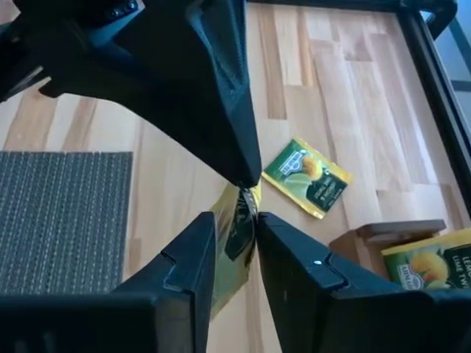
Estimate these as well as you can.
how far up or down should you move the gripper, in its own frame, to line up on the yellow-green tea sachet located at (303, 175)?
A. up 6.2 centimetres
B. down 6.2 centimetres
B
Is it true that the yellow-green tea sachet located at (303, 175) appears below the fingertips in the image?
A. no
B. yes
A
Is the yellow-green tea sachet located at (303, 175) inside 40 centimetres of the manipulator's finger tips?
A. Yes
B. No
A
